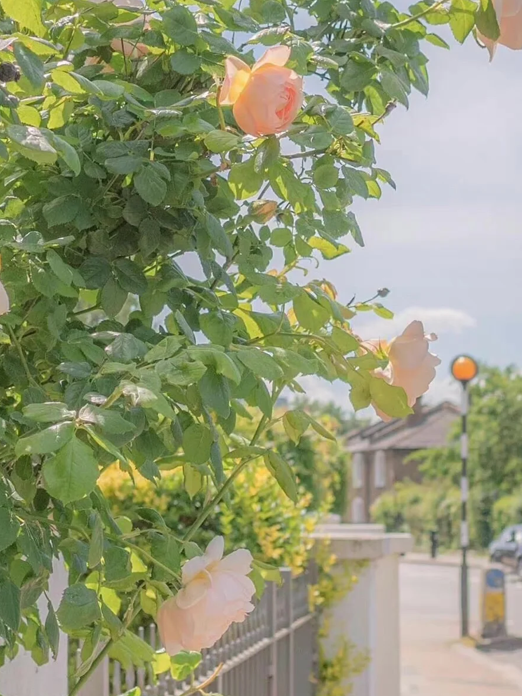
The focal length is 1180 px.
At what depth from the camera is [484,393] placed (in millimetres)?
55580

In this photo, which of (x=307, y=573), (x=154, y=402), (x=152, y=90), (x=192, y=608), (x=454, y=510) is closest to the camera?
(x=154, y=402)

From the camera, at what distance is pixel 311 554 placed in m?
5.75

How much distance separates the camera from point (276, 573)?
176 centimetres

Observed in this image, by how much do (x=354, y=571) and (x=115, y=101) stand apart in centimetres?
475

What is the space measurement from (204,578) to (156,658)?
1.80 feet

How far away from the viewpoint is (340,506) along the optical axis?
25211 millimetres

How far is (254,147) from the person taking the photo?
1481 millimetres

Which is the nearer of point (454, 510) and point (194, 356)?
point (194, 356)

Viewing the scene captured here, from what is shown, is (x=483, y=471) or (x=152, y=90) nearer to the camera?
(x=152, y=90)

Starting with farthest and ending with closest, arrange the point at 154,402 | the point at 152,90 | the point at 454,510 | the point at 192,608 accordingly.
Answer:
the point at 454,510, the point at 152,90, the point at 192,608, the point at 154,402

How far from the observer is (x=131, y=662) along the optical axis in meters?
1.80

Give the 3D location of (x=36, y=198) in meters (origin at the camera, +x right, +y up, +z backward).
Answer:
(-0.29, 0.20, -1.55)

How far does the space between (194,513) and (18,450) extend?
13.3 ft

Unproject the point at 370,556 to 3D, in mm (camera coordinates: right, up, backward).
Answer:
(553, -1053, -5937)

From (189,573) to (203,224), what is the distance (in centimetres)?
44

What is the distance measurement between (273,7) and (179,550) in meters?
0.74

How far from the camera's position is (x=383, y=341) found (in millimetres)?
1735

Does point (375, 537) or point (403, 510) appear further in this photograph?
point (403, 510)

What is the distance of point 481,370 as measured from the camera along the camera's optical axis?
186ft

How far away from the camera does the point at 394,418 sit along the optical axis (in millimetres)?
1575

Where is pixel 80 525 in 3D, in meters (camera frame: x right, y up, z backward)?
(-0.24, -0.23, -1.54)

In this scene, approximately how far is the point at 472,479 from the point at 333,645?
156 feet
